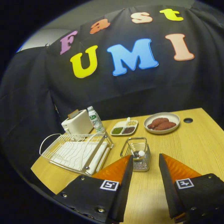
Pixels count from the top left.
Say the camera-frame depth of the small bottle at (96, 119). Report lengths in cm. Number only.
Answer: 61.7
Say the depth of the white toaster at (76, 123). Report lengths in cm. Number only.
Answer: 60.7
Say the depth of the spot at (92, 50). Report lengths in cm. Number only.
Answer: 70.4
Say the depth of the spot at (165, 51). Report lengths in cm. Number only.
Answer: 51.4
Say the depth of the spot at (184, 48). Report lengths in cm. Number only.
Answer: 44.1
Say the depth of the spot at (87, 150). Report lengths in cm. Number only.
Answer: 48.7
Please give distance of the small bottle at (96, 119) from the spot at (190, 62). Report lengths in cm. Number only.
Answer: 77.2
